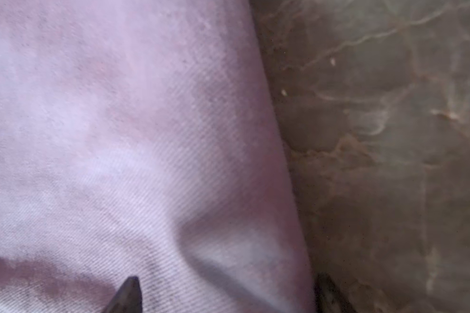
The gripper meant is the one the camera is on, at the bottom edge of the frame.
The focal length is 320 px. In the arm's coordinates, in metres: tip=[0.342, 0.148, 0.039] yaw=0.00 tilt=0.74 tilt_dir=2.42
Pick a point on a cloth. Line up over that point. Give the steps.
Cloth: at (87, 163)
Where the gripper would land: (229, 289)
Error right in the picture ≈ -0.057 m
Error up in the picture ≈ 0.033 m
Picture right, in the arm's axes = (cos(yaw), sin(yaw)) = (cos(0.00), sin(0.00)) = (1.000, 0.000)
Picture up, in the arm's axes = (-sin(yaw), cos(yaw)) = (0.000, 1.000)
Move = error right * picture right + error up * picture up = -0.057 * (1.000, 0.000) + 0.033 * (0.000, 1.000) = (-0.057, 0.033) m
Target = tip + move = (0.342, 0.148) + (-0.057, 0.033) = (0.285, 0.181) m
Distance to move = sqrt((-0.057)^2 + 0.033^2) = 0.066 m
Already lined up (within 0.02 m)? 0.066 >= 0.02, so no
